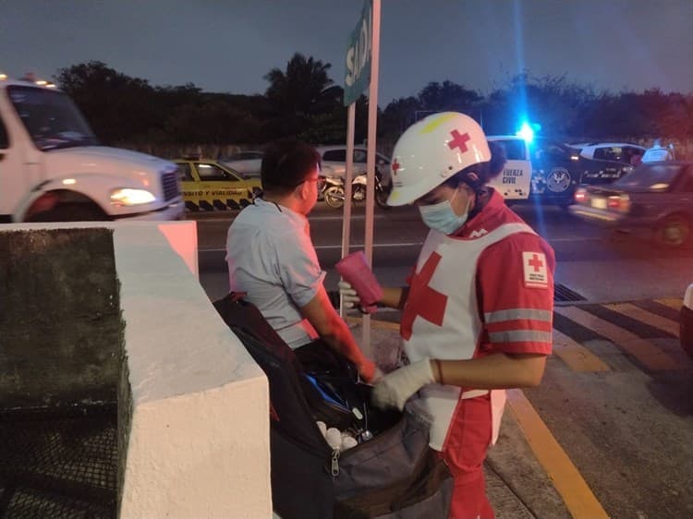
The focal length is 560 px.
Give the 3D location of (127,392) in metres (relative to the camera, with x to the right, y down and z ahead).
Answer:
(-0.48, 0.29, 1.23)

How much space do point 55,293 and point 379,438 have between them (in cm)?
233

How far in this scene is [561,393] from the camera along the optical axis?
4273 millimetres

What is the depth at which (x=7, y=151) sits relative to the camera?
260 inches

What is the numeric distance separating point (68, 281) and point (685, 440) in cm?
389

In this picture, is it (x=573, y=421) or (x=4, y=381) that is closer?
(x=4, y=381)

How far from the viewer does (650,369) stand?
4715mm

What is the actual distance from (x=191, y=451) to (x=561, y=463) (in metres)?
2.85

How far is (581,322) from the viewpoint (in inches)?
236

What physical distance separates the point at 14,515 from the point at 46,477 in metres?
0.27

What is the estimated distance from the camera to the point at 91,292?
3152mm

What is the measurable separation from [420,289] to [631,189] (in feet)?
30.2

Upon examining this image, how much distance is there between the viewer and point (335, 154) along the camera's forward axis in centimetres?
1797

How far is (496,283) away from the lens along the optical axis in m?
1.56

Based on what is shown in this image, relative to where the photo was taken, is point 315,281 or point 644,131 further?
point 644,131

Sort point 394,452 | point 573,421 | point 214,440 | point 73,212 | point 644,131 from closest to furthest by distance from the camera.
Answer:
point 214,440 < point 394,452 < point 573,421 < point 73,212 < point 644,131

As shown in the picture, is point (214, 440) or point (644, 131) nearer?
point (214, 440)

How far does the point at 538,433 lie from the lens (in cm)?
368

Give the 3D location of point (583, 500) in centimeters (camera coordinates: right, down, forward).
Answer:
(126, 128, 296)

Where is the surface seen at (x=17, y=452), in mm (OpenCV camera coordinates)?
(-1695, 991, 2865)

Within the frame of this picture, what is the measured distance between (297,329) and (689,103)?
38.1m

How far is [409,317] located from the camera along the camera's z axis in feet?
6.07

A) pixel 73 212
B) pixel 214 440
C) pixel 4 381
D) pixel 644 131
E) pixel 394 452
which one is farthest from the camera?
pixel 644 131
